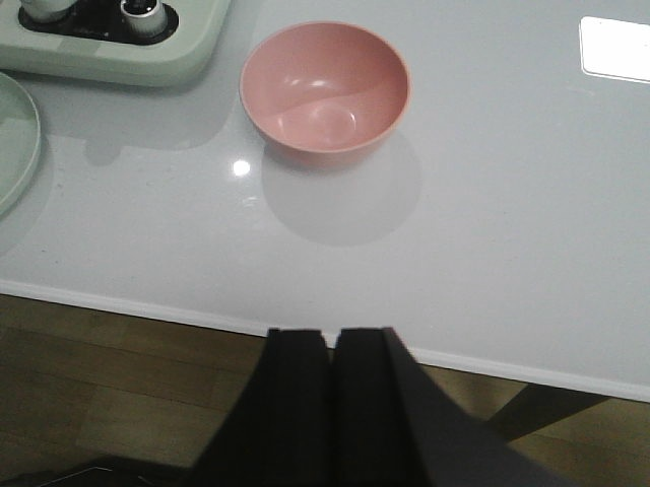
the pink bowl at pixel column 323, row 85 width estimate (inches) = 5.2
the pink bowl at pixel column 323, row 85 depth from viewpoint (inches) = 17.6
